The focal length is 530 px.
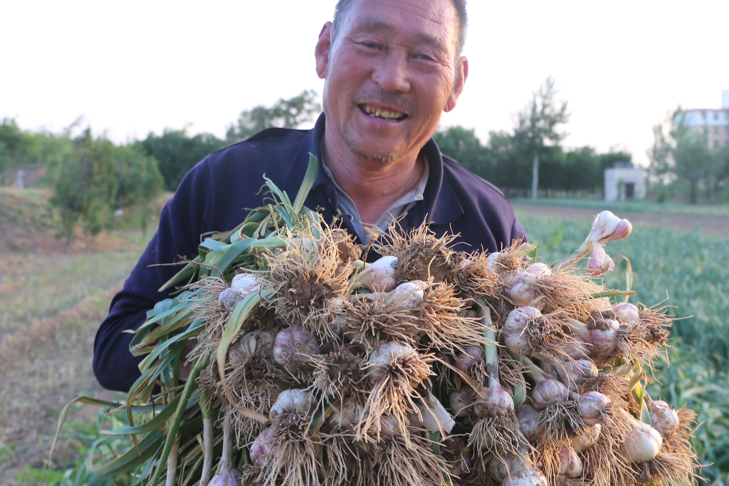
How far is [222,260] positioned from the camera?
1155 millimetres

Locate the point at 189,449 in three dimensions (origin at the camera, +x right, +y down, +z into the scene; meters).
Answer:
(-0.37, 0.44, 1.19)

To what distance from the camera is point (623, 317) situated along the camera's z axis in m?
1.10

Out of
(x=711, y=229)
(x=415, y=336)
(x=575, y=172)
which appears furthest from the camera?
(x=575, y=172)

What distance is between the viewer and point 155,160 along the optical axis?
2121 centimetres

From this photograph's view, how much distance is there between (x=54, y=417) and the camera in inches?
184

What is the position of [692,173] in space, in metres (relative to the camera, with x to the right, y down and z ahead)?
(29.53, -6.27, 46.37)

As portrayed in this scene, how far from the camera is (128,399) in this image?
1079 mm

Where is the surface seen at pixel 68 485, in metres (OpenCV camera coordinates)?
(-1.49, 1.22, 2.82)

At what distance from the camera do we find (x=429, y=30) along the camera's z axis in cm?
158

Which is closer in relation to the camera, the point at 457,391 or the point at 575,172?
the point at 457,391

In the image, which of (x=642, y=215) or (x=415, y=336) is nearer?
(x=415, y=336)

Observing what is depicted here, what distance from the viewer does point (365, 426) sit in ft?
2.80

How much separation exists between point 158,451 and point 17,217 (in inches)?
737

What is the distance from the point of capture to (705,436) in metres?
3.14

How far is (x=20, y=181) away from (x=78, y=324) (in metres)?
29.6

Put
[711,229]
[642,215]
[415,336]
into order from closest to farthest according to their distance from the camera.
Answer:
[415,336] → [711,229] → [642,215]

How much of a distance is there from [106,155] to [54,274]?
663 centimetres

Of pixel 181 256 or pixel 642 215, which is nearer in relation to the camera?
pixel 181 256

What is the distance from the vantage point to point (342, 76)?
1.61 metres

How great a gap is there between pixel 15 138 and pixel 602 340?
47.5 metres

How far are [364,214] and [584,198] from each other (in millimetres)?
56522

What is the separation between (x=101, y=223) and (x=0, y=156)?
23.7 meters
